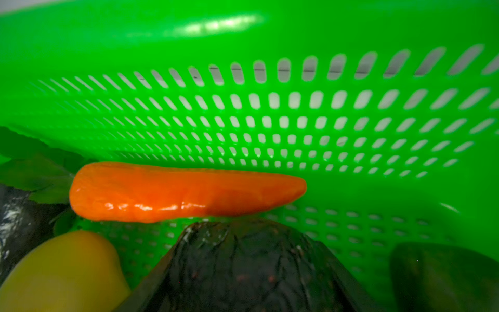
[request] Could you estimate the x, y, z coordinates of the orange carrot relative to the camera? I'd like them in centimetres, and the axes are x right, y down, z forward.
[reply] (-7.2, 2.1, 9.7)
